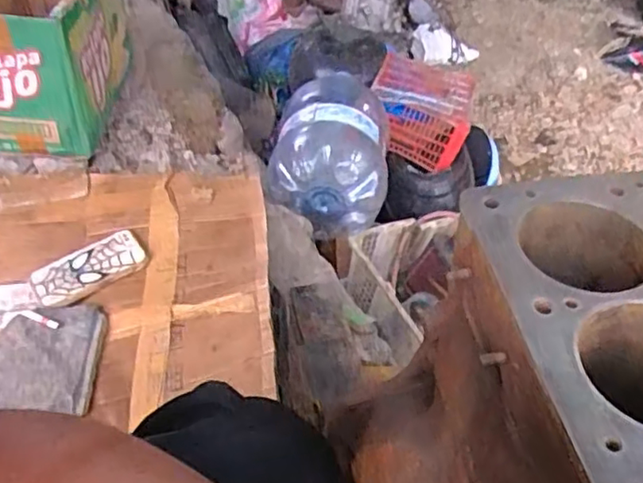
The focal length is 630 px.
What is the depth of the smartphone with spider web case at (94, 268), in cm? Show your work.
Edges: (32, 297), (140, 243)
Actual span ≈ 17.8 cm
Span in the image = √((140 - 32)² + (297 - 243)²) = 121 px
Depth = focal length × actual span / span in the image = 630 × 17.8 / 121 = 92.7 cm
